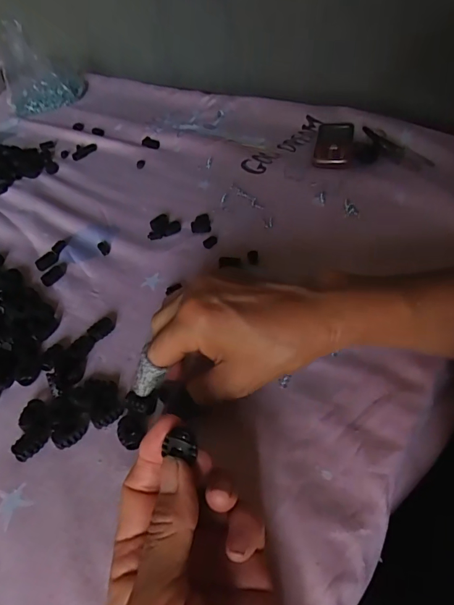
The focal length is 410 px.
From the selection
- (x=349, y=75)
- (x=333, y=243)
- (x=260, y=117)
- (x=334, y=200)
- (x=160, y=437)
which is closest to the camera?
(x=160, y=437)

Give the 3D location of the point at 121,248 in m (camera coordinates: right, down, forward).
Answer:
(-0.114, -0.058, 0.442)

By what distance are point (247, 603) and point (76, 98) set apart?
0.885 m

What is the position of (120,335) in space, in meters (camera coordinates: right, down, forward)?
(-0.092, 0.028, 0.357)

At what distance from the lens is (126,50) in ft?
3.927

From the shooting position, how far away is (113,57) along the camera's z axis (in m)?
1.249

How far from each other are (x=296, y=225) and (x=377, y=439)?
255 millimetres

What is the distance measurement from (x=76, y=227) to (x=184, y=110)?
375 millimetres

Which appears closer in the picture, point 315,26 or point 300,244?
point 300,244

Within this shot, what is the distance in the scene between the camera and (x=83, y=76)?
868mm

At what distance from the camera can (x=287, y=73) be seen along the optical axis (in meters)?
0.954

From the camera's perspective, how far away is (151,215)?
490mm

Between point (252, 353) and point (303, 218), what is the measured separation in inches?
10.17

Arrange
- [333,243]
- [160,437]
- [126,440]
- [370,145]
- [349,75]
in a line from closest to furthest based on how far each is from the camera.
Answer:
[160,437], [126,440], [333,243], [370,145], [349,75]

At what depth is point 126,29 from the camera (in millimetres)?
1127

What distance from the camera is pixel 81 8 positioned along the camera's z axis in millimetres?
1138

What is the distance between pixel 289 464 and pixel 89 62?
144.4 cm

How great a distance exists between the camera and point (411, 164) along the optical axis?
52.7cm

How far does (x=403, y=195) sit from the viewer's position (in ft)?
1.526

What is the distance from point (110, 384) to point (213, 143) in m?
0.410

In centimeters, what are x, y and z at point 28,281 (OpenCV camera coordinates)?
(-19.6, -2.1, 40.3)

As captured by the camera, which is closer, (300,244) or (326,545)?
(326,545)

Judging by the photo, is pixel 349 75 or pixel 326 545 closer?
pixel 326 545
